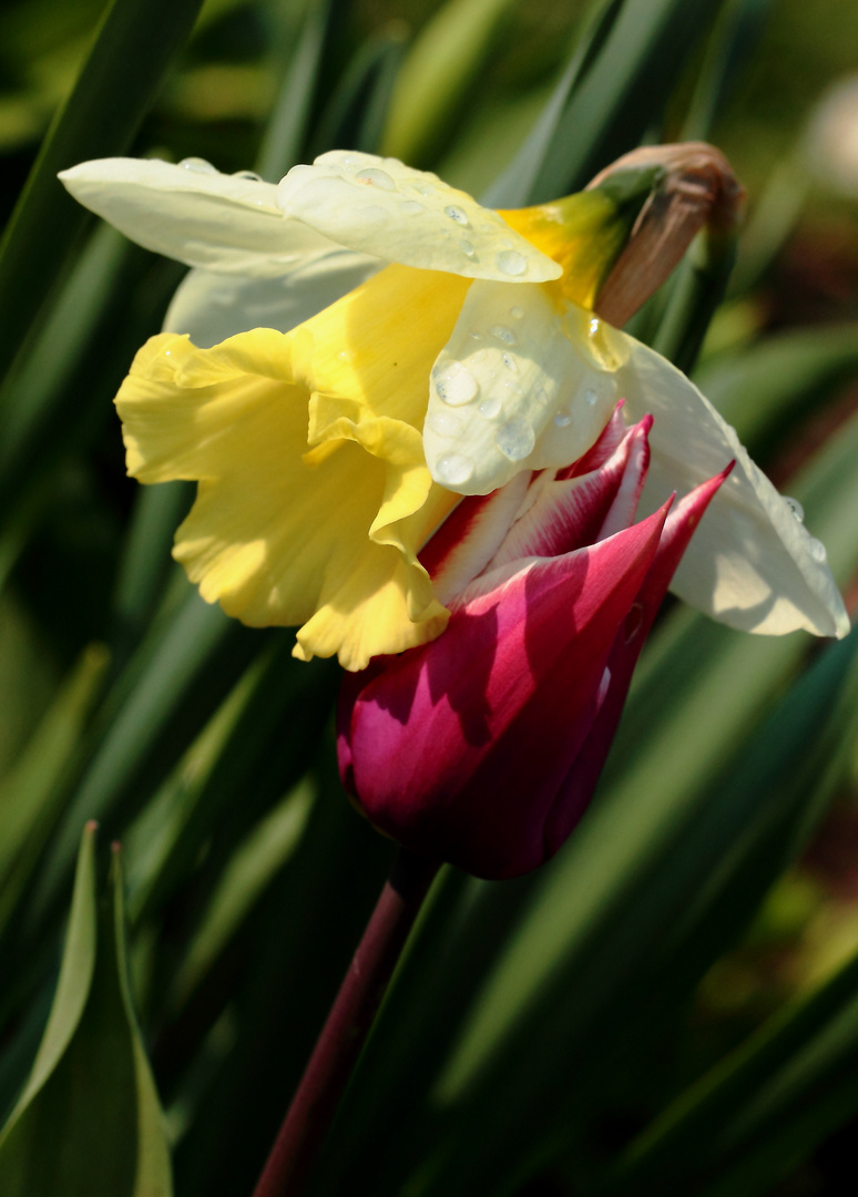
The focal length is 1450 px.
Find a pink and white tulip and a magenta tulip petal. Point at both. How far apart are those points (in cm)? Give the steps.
Pink and white tulip: pixel (518, 662), depth: about 16.3 cm
Magenta tulip petal: pixel (629, 660), depth: about 17.0 cm
Gap in the image plane: about 1.3 cm
Depth gap = 17.0 - 16.3 = 0.7 cm
Straight-line distance = sqrt(gap in the image plane^2 + depth gap^2) = sqrt(1.3^2 + 0.7^2) = 1.5 cm
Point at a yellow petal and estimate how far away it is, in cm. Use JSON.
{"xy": [306, 466], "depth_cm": 18.1}
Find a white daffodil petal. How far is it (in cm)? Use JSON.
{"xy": [737, 520], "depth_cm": 18.4}
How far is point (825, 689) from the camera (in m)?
0.253
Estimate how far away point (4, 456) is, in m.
0.269
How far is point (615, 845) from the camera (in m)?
0.264
